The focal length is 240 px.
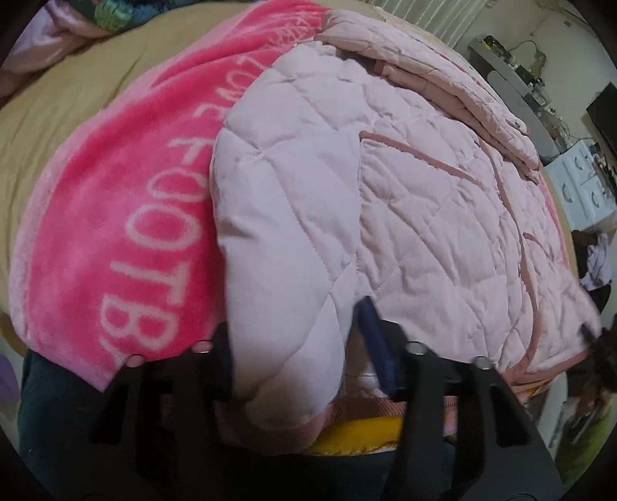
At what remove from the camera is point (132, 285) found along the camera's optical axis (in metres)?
0.105

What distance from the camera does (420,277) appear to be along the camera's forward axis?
11.9 centimetres

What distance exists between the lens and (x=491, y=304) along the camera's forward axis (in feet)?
0.428

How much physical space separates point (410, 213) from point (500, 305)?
11.0 cm

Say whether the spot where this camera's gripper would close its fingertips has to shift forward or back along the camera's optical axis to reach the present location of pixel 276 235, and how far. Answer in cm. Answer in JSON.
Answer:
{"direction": "back", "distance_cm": 3.6}

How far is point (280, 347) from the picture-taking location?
7.6 cm

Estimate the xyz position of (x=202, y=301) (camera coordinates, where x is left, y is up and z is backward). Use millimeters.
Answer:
(57, -31, -118)

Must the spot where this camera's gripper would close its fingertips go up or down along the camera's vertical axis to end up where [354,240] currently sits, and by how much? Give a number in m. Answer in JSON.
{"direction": "up", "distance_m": 0.037}

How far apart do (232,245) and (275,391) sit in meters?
0.057

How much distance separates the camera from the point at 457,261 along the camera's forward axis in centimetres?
13.0

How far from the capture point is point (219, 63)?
182 millimetres

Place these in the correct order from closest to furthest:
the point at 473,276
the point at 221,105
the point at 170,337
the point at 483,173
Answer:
the point at 170,337, the point at 473,276, the point at 221,105, the point at 483,173

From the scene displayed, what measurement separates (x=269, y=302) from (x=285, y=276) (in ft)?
0.040

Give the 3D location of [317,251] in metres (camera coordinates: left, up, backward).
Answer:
(-0.004, -0.003, -0.104)

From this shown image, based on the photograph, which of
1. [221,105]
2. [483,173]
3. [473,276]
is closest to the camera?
[473,276]

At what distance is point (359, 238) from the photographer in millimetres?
124

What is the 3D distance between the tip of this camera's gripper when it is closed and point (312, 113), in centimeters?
12.8

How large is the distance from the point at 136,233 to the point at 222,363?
0.317 ft

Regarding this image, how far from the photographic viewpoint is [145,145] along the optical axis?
0.136m

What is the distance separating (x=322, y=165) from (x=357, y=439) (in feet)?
0.562

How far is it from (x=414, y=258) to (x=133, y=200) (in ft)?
0.571

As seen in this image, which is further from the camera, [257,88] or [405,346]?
[257,88]

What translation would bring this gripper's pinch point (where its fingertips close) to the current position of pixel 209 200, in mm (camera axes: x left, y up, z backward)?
(59, 62, -3)

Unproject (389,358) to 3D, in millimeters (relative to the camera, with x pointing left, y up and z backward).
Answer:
(-29, -40, -73)

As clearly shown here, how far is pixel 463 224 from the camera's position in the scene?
0.469 ft

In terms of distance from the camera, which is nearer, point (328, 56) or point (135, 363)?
point (135, 363)

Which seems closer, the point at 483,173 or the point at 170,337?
the point at 170,337
